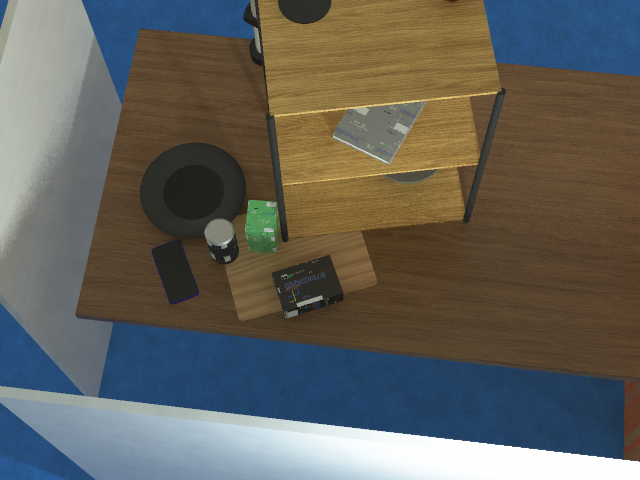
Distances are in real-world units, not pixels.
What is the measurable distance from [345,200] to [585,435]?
1.171 m

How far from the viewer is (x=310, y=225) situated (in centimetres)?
243.4

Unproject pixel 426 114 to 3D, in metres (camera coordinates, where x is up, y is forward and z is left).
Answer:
(0.266, 2.216, -0.225)

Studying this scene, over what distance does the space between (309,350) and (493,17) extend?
1364 mm

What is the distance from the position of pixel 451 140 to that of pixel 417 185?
0.293m

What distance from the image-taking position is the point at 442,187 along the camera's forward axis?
2.466 m

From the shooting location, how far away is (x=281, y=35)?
6.428 feet

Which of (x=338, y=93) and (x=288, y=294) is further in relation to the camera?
(x=288, y=294)

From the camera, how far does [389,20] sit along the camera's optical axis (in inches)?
77.47

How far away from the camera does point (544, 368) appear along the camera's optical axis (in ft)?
7.559

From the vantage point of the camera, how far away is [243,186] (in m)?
2.465

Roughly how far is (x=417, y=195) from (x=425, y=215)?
0.054 metres

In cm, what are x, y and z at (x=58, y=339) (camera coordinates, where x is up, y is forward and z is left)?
(-25.7, 270.7, 67.6)

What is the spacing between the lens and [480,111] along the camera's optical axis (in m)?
2.551

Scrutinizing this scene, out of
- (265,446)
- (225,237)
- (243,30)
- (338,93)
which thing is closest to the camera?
(338,93)

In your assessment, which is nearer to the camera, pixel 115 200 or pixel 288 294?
pixel 288 294

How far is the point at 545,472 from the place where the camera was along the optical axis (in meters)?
1.952

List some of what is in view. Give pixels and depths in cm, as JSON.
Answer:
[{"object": "box", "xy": [307, 286], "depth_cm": 232.6}]
